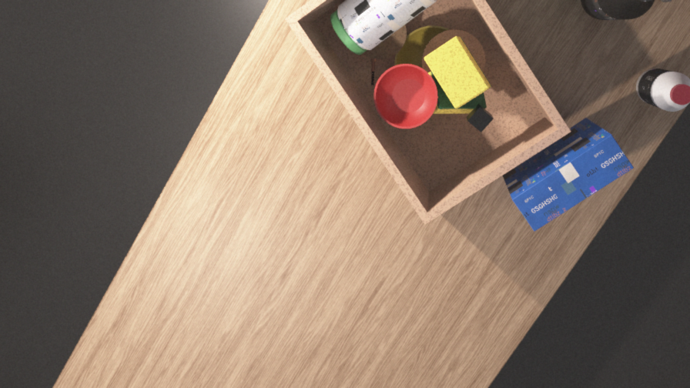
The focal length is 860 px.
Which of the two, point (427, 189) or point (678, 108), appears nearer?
point (678, 108)

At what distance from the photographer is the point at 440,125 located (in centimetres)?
146.0

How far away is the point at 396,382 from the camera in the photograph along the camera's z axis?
1.563 m

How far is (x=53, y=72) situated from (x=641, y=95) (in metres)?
1.625

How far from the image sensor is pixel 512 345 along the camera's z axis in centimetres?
152.5

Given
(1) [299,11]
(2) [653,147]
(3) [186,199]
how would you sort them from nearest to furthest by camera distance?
(1) [299,11] < (2) [653,147] < (3) [186,199]

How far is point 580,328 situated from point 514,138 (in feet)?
3.532

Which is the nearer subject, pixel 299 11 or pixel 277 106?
pixel 299 11

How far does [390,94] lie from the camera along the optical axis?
135.3 cm

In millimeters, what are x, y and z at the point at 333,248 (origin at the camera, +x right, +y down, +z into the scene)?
(-21, 97, 1526)

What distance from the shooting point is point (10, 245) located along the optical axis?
2.479 m

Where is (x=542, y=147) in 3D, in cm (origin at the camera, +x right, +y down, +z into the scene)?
(29.6, -7.0, 128.3)

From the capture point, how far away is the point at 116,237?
2438mm

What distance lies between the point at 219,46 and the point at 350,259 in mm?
989

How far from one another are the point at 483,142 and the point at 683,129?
0.989 m

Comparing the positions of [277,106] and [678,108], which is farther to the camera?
[277,106]

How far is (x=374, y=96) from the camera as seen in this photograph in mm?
1329

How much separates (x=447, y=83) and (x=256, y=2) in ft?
3.593

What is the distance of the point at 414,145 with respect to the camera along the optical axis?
4.826 feet

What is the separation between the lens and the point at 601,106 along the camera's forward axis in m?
1.427

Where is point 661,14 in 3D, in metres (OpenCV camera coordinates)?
(0.514, -0.292, 1.388)

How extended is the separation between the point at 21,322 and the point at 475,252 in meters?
1.589

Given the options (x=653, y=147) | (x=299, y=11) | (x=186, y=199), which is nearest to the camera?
(x=299, y=11)
